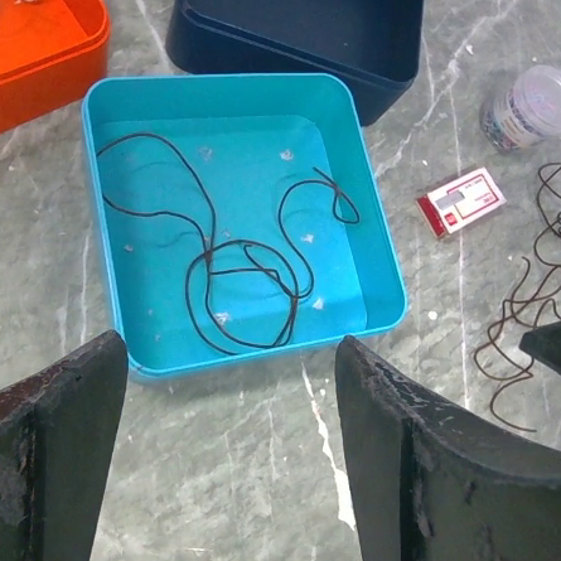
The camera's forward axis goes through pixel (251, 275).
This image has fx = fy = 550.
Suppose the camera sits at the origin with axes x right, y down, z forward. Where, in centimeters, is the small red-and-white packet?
(17.5, -6.4, 44.2)
